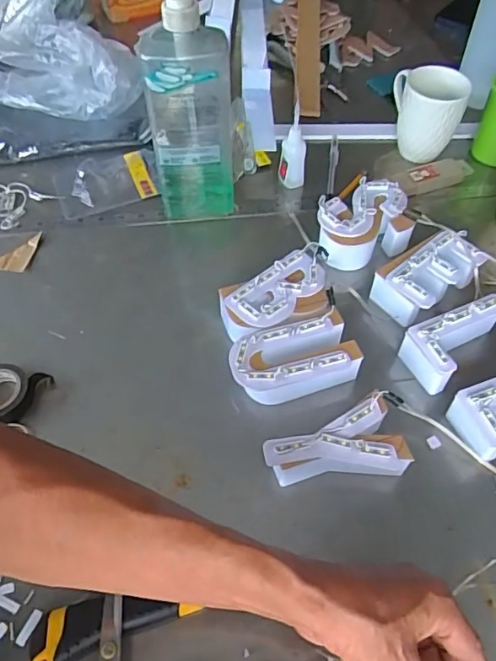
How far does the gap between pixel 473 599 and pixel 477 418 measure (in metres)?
0.15

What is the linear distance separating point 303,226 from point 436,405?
0.954 feet

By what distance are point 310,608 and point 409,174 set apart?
0.57 meters

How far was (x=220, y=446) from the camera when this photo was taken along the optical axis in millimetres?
497

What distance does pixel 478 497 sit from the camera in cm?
46.5

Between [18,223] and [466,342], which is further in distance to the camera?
[18,223]

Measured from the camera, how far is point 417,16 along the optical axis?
3.335 ft

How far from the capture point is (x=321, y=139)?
76.4 centimetres

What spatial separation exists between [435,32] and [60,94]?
710mm

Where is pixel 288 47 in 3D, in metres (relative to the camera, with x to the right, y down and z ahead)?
(0.071, -0.493, 0.906)

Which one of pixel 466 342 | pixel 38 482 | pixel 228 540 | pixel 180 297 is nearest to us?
pixel 38 482

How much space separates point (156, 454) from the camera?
19.33 inches

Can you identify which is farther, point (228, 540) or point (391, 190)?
point (391, 190)

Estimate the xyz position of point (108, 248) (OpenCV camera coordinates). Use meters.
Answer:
(-0.170, -0.100, 0.632)

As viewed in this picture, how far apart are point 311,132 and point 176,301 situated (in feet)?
1.14

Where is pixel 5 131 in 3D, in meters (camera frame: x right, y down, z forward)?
(-0.351, -0.289, 0.753)

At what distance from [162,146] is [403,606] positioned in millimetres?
492

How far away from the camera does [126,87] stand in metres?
0.74

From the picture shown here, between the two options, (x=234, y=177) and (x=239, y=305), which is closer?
(x=239, y=305)

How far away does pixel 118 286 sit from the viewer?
605 millimetres

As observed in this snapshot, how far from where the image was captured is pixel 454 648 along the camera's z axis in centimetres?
33.8

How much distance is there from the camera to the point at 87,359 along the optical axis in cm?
54.9

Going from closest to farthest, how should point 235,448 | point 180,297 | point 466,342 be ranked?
point 235,448 < point 466,342 < point 180,297
